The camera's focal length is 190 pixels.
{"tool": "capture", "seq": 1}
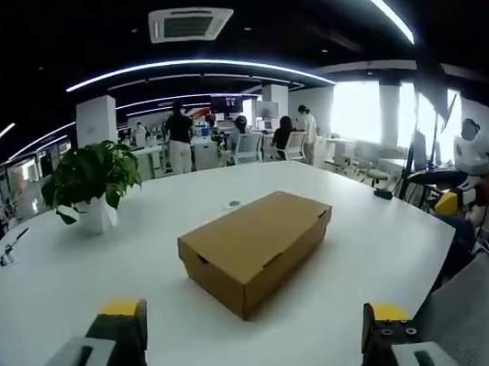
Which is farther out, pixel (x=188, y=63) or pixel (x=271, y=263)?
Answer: Out of pixel (x=188, y=63) and pixel (x=271, y=263), the one further from the camera is pixel (x=188, y=63).
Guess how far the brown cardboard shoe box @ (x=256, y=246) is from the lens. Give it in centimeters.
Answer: In this image, the depth of the brown cardboard shoe box @ (x=256, y=246) is roughly 28 cm.
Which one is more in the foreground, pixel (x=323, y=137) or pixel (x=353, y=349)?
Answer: Weighing pixel (x=323, y=137) against pixel (x=353, y=349) for camera distance, the nearer is pixel (x=353, y=349).
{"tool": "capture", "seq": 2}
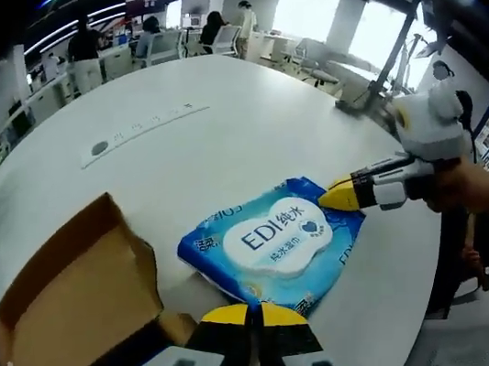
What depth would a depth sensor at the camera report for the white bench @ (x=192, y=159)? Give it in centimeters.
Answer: The camera is separated from the white bench @ (x=192, y=159) by 29 cm.
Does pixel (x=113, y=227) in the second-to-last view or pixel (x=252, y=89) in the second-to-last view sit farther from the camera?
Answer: Between pixel (x=113, y=227) in the second-to-last view and pixel (x=252, y=89) in the second-to-last view, the more distant from the lens is pixel (x=252, y=89) in the second-to-last view.
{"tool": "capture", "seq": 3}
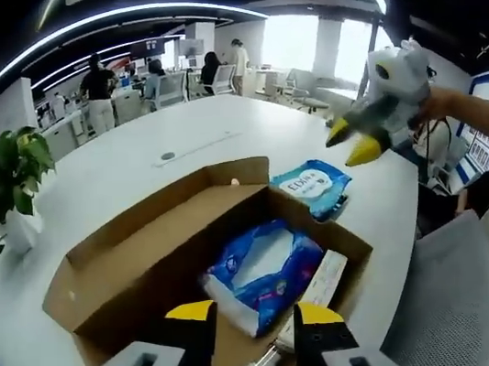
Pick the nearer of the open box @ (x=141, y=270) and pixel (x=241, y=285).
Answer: Of the open box @ (x=141, y=270) and pixel (x=241, y=285), the shallower in depth is the open box @ (x=141, y=270).
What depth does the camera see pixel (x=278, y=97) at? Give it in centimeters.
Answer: The range from the camera to pixel (x=278, y=97) is 395 cm.
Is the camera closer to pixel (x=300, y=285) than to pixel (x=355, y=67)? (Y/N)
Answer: Y
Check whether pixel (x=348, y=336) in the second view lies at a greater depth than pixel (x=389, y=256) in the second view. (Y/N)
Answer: N
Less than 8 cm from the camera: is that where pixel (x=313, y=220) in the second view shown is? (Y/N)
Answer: N
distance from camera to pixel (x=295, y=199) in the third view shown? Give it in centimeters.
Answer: The z-distance from the camera to pixel (x=295, y=199) in the third view shown is 23 cm.
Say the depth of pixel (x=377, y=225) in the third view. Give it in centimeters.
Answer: From where the picture was taken, pixel (x=377, y=225) in the third view is about 31 cm away.
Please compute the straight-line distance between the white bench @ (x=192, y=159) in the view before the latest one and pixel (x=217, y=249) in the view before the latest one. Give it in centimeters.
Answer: In the real scene, the white bench @ (x=192, y=159) in the view before the latest one and pixel (x=217, y=249) in the view before the latest one are separated by 18 cm, point to point.
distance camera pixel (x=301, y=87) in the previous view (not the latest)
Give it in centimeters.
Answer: The range from the camera to pixel (x=301, y=87) in the previous view (not the latest) is 59 cm.
